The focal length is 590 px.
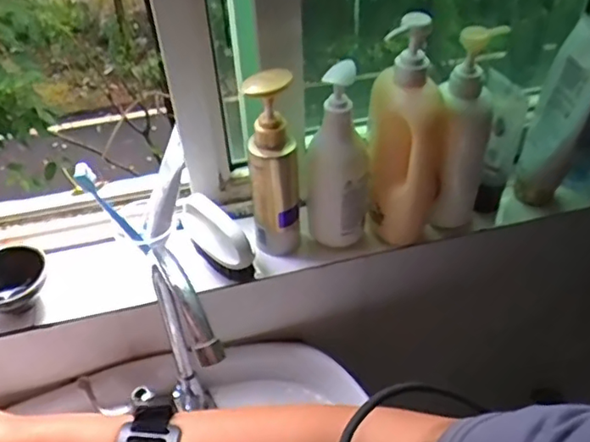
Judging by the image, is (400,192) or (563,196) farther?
(563,196)

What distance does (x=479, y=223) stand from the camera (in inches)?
29.89

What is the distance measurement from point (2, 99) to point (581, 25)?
7.162ft

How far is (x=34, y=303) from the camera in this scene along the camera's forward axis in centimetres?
66.8

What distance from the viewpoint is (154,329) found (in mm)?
697

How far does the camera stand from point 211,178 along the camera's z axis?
28.39 inches

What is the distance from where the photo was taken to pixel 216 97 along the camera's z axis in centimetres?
66.9

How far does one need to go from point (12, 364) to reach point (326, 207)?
17.22 inches

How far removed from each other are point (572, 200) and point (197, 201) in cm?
49.5

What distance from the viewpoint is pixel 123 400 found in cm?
71.0

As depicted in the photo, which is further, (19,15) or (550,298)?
(19,15)

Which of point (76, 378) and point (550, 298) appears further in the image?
point (550, 298)

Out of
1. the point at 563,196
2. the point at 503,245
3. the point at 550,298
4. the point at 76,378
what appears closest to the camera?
the point at 76,378

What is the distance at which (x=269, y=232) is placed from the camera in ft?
2.274

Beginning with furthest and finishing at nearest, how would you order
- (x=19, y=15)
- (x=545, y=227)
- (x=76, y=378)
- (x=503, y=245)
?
1. (x=19, y=15)
2. (x=503, y=245)
3. (x=545, y=227)
4. (x=76, y=378)

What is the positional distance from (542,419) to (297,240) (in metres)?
0.470

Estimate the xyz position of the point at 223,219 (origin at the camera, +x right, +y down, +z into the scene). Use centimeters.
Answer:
(-8.2, -0.1, 66.9)

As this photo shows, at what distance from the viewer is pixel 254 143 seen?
0.628 m

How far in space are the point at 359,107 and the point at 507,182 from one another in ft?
0.708

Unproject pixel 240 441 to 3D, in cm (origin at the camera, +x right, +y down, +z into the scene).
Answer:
(-3.1, 12.5, 33.2)

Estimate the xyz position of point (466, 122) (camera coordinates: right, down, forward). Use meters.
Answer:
(0.189, -0.109, 0.645)

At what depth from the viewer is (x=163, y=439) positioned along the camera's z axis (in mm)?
338

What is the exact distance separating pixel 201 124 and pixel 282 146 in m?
0.116
